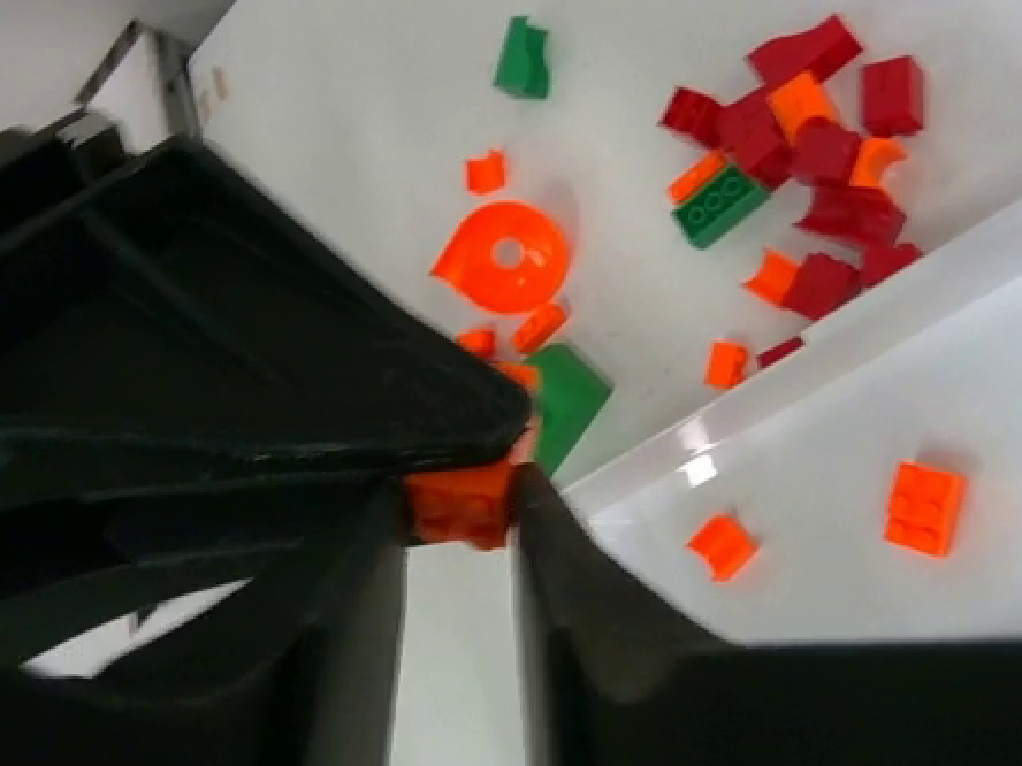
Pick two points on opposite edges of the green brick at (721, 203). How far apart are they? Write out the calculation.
Real size ≈ 2.9 cm
Edges: (686, 233), (750, 180)
Size in pixels = √((750 − 686)² + (233 − 180)²) = 83 px
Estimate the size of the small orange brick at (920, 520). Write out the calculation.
Real size ≈ 2.3 cm
Edges: (914, 548), (933, 470)
Size in pixels = √((933 − 914)² + (548 − 470)²) = 80 px
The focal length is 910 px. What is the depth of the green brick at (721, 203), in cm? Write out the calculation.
Depth = focal length × real size / size in pixels = 910 × 2.9 / 83 = 31.8 cm
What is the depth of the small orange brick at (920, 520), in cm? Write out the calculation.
Depth = focal length × real size / size in pixels = 910 × 2.3 / 80 = 26.2 cm
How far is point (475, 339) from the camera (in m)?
0.39
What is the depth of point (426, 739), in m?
0.39
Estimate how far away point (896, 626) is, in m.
0.27
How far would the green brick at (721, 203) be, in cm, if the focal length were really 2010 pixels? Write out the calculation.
Depth = focal length × real size / size in pixels = 2010 × 2.9 / 83 = 70.2 cm
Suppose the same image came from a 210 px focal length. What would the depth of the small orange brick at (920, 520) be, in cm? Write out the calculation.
Depth = focal length × real size / size in pixels = 210 × 2.3 / 80 = 6.0 cm
